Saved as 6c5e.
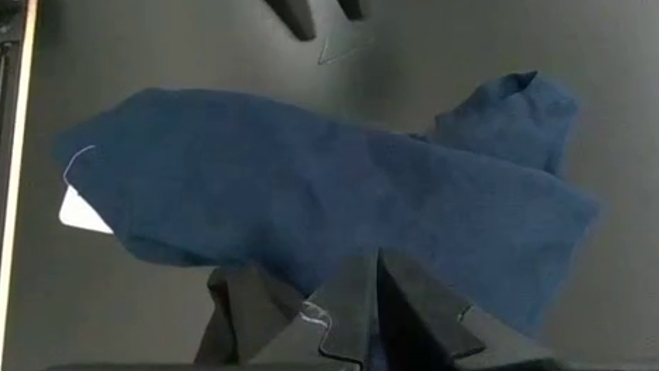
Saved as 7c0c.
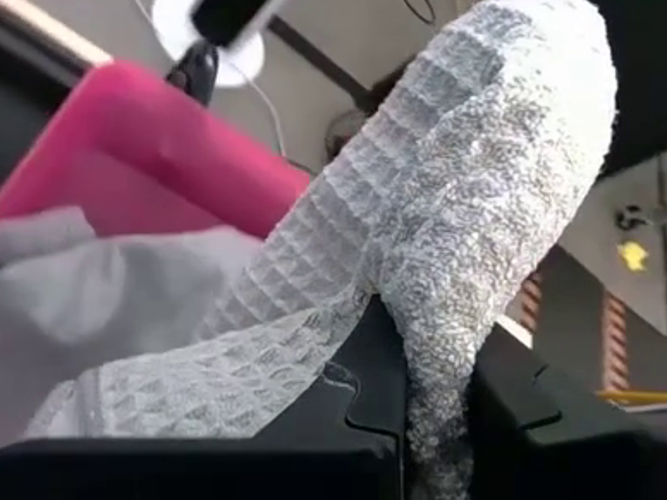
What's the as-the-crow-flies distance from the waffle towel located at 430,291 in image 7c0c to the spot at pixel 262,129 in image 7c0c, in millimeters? 1409 millimeters
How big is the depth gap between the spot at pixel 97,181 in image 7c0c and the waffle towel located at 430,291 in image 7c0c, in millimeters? 201 millimeters
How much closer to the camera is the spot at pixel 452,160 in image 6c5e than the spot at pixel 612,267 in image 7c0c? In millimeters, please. 2080 millimeters
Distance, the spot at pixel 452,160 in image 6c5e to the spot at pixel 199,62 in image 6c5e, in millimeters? 168 millimeters
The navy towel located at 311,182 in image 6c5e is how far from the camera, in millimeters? 221 millimeters
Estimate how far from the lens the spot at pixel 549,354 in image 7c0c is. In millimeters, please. 1864 millimeters
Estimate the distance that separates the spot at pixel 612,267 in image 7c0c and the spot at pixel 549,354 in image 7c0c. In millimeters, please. 686 millimeters
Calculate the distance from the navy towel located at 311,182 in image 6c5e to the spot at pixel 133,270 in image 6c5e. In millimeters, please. 114 millimeters
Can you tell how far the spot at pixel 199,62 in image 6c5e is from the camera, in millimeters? 286 millimeters
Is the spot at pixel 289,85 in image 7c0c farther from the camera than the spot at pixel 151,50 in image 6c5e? Yep
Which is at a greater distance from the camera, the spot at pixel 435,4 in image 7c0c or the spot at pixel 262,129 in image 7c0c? The spot at pixel 435,4 in image 7c0c
